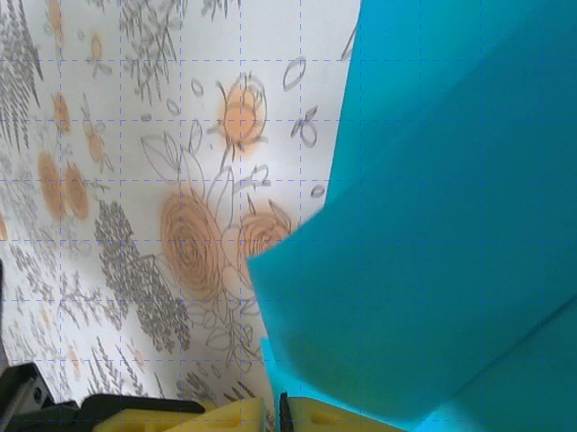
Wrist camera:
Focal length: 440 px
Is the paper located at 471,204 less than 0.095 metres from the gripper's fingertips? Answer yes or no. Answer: yes
